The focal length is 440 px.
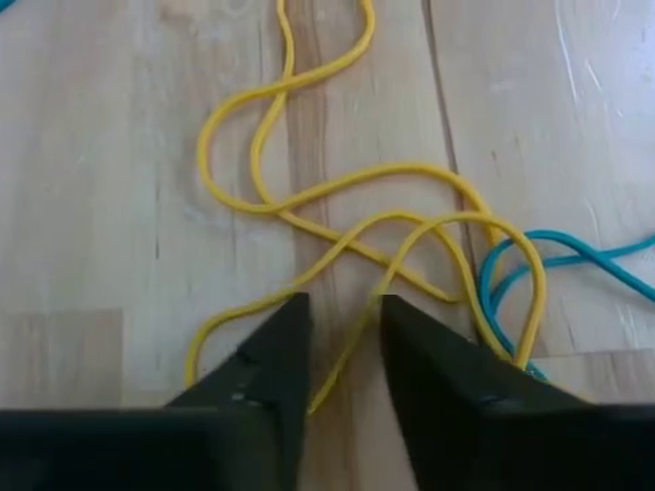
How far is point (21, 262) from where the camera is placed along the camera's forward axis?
99 mm

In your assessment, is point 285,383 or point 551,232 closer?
point 285,383

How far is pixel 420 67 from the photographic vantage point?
11.5cm

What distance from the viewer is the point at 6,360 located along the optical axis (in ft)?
0.308

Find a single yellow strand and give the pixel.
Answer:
(359, 332)

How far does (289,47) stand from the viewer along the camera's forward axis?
0.372 ft

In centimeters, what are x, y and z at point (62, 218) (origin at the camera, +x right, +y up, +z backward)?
(-6.2, 0.6, -10.1)

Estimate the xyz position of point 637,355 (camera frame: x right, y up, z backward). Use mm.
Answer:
(70, -25, -102)

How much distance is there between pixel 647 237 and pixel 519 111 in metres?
0.043

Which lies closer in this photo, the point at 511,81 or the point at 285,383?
the point at 285,383

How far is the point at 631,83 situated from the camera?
0.118 meters

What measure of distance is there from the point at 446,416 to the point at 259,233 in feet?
0.184

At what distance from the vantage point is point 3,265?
9.8 cm

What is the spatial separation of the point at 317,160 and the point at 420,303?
42 mm

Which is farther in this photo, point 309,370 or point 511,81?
point 511,81

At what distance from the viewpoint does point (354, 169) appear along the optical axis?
0.108 meters

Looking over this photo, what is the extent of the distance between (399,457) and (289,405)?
4.1 centimetres

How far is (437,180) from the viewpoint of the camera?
109 mm
